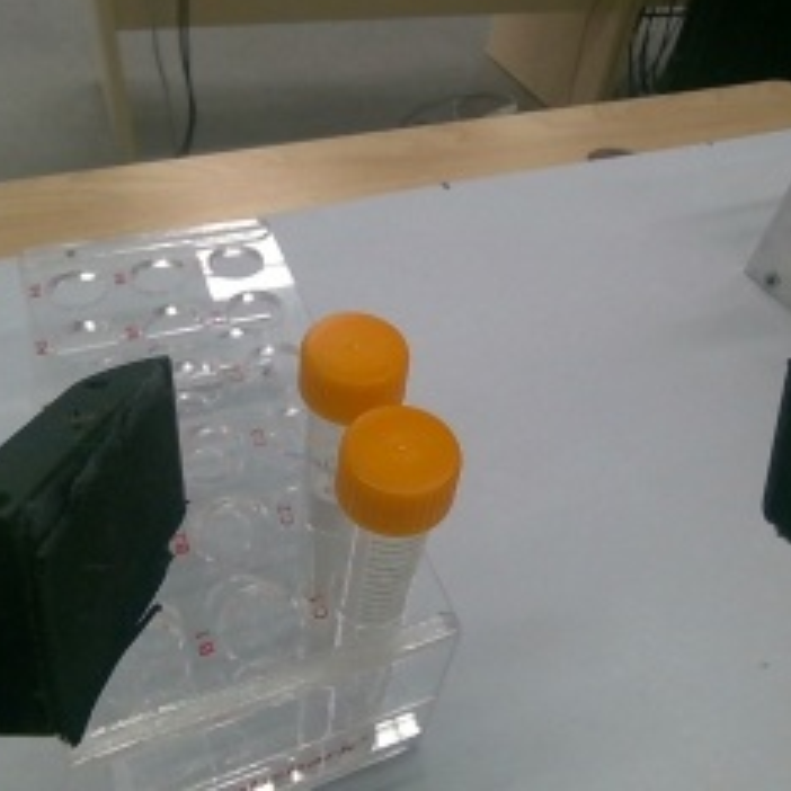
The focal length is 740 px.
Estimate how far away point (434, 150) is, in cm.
48.3
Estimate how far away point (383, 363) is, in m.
0.137
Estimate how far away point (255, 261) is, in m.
0.235
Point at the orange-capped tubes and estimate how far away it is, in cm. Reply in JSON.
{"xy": [397, 471], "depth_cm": 12.0}
